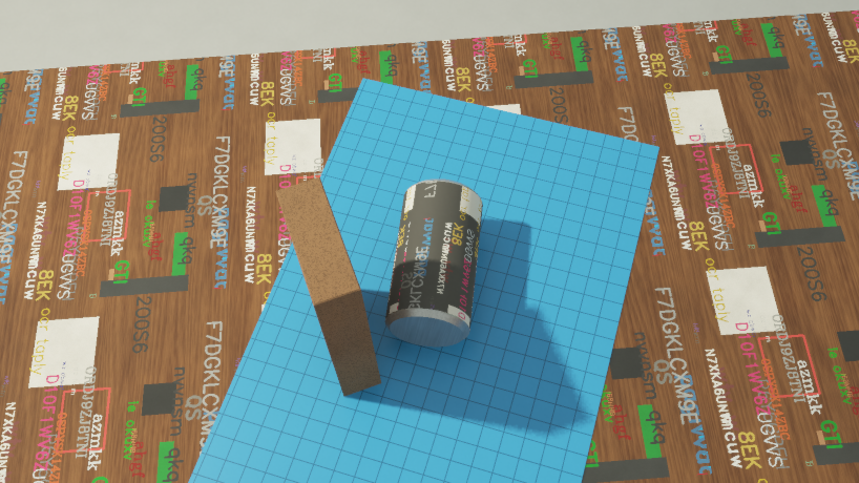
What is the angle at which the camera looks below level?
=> 61 degrees.
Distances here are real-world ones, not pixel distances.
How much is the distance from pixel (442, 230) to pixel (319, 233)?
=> 0.15 m.
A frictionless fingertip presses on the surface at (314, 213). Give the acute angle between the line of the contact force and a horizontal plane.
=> 90 degrees.
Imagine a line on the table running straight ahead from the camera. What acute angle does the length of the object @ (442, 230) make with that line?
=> 10 degrees.
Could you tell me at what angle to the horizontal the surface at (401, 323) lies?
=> 89 degrees.
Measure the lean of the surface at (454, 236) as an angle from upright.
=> 64 degrees.
